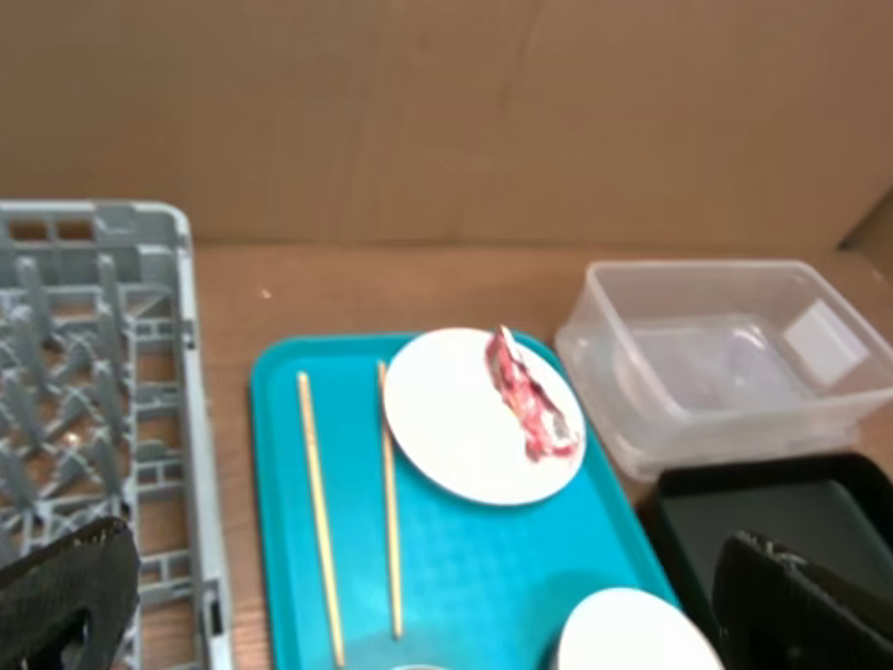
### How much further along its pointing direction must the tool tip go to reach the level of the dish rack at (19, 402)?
about 27.5 centimetres

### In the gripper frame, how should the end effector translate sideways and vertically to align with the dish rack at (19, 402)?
left 27.8 centimetres, down 14.8 centimetres

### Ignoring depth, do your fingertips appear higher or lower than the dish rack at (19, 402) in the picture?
lower

